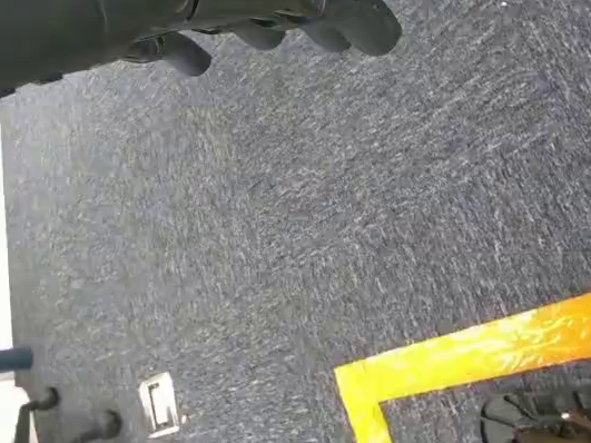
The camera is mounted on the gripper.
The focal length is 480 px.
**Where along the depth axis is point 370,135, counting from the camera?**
About 62.4 centimetres

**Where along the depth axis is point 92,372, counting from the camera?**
About 100.4 centimetres

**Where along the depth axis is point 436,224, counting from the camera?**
About 56.0 centimetres

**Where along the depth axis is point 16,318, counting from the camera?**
About 125.7 centimetres

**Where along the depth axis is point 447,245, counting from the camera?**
About 54.9 centimetres

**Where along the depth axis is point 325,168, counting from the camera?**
About 66.1 centimetres

